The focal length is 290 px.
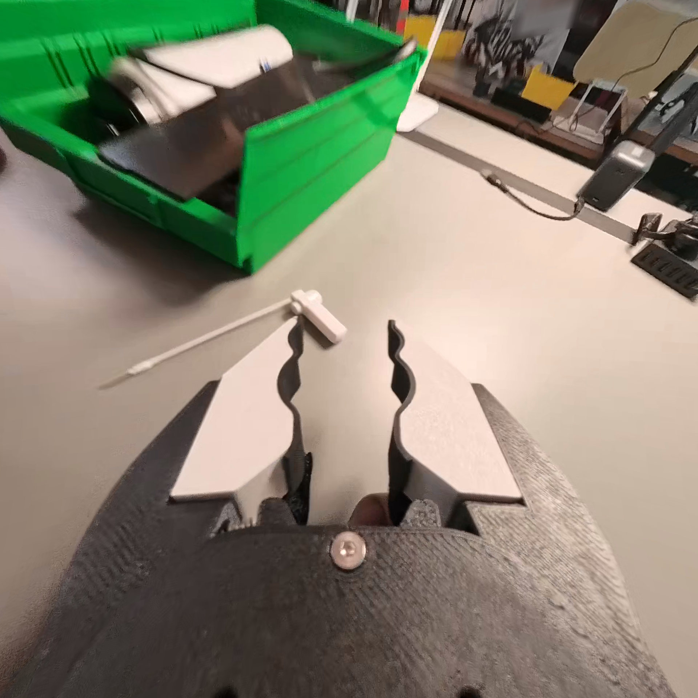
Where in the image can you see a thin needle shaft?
[212, 334]

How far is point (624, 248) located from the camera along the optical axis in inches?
14.04

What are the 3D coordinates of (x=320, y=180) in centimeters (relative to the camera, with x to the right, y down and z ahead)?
(-2.3, -13.6, 23.7)

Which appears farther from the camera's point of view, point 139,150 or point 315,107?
point 139,150

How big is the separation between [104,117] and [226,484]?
31.0 centimetres

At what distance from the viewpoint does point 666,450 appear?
8.22 inches

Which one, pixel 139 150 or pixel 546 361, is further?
pixel 546 361

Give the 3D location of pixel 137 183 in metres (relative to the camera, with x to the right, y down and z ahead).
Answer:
(-0.132, -0.104, 0.184)

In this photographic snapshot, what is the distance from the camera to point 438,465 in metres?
0.070

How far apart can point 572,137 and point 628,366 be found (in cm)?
148.4

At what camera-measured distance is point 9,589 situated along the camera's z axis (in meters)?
0.116

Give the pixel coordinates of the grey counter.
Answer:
(472, 264)

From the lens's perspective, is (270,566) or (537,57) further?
(537,57)

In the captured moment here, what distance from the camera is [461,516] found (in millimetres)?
63

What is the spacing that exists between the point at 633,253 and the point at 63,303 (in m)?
0.558

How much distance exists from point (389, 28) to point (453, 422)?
5280 mm

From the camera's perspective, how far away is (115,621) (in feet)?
0.142

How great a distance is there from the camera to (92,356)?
6.73 inches

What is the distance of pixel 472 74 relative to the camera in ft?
5.038
